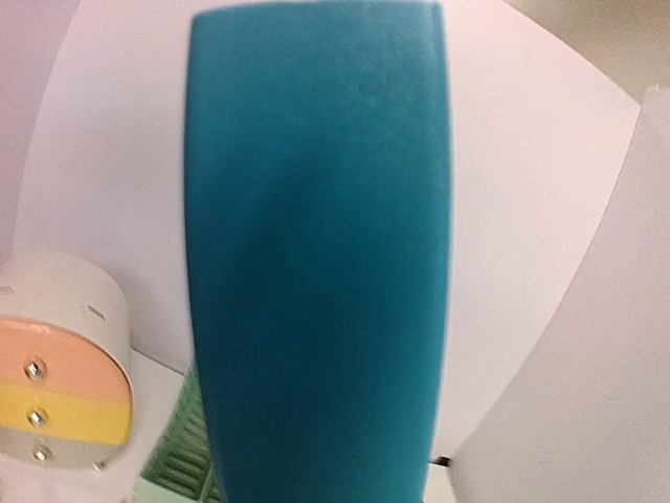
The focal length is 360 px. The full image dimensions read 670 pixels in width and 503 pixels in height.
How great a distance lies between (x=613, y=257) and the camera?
53.5 centimetres

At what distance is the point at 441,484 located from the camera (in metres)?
0.637

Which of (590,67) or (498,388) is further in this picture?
(498,388)

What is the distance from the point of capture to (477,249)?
0.610 meters

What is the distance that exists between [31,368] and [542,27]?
0.914 metres

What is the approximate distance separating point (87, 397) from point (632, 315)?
0.786 metres

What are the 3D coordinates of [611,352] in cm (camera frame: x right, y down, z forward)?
(48.4, 17.1, 46.4)

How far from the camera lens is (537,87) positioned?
531 millimetres

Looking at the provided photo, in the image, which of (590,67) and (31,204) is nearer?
(590,67)

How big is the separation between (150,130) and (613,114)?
902 millimetres

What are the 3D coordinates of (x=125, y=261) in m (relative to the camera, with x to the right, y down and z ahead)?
(-0.396, 0.018, 0.629)

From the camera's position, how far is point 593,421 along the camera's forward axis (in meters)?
0.437

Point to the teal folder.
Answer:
(314,262)

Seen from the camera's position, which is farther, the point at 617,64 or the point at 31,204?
the point at 617,64

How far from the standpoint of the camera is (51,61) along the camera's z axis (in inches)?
20.04

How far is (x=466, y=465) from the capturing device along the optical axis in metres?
0.687

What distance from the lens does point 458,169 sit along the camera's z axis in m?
0.576

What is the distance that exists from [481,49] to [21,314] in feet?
2.460
